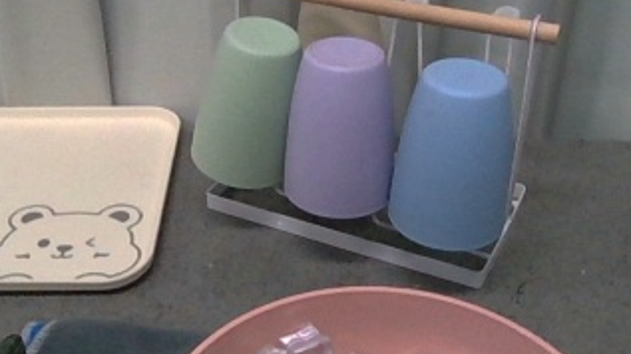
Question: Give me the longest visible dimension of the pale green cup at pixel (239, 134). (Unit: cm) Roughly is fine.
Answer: 12

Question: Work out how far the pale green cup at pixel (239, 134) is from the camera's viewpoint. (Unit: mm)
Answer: 560

